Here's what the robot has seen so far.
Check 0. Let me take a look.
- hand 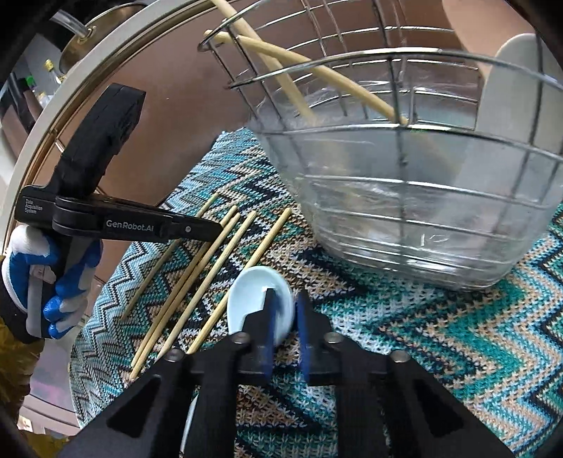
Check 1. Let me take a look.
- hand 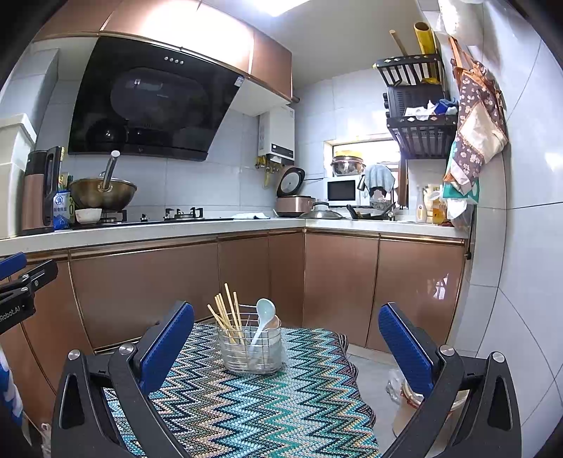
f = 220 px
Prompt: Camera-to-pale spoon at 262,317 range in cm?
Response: 45.2 centimetres

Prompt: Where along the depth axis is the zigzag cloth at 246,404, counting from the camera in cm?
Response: 33.5 centimetres

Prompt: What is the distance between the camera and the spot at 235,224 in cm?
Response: 86.9 centimetres

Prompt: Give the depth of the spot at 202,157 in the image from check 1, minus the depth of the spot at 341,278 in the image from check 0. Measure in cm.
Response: 111.6 centimetres

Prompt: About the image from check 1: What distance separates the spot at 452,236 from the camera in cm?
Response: 76.8 centimetres

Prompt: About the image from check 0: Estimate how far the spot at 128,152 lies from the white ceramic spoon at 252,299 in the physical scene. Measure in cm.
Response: 40.0 centimetres

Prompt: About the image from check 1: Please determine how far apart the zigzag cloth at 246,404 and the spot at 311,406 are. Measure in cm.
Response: 13.0 centimetres

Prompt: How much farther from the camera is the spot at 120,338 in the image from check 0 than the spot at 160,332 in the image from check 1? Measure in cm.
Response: 7.7 centimetres

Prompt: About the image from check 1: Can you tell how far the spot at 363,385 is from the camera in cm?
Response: 83.9 centimetres

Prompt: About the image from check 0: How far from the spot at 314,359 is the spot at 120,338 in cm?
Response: 21.5 centimetres

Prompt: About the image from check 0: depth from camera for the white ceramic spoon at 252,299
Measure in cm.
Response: 11.2 centimetres

